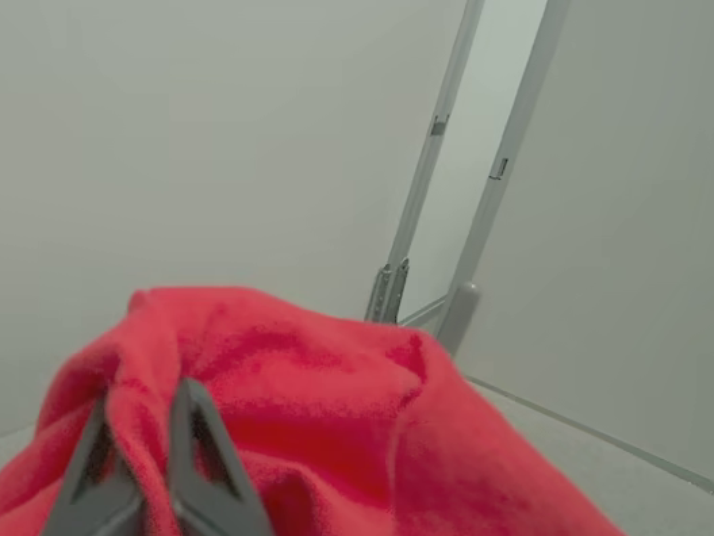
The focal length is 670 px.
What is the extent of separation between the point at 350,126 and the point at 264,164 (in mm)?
183

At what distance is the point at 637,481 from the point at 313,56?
55.8 centimetres

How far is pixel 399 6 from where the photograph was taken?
3.118 feet

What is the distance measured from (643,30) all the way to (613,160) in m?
0.164

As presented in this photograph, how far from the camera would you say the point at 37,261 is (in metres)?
0.585

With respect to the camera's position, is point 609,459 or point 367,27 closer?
point 609,459

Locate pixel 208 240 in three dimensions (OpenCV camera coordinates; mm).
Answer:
(-176, -35, 797)

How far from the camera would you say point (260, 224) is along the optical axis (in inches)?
34.35

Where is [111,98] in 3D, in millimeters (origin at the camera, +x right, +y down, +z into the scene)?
(-224, -160, 594)

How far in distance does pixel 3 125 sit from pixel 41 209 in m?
0.091

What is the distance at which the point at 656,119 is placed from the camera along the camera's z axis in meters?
0.985

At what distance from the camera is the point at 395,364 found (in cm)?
13.5

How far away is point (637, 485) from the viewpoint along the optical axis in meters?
0.561

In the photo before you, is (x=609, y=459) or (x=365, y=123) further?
(x=365, y=123)

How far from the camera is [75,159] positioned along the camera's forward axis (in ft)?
1.906

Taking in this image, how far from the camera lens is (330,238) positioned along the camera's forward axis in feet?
3.400

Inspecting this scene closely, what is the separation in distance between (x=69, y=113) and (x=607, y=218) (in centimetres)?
75.4

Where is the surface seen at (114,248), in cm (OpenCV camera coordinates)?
(-25.0, -2.2, 66.6)

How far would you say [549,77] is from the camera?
1.037m

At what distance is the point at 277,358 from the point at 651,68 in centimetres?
97.2

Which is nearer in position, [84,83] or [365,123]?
[84,83]
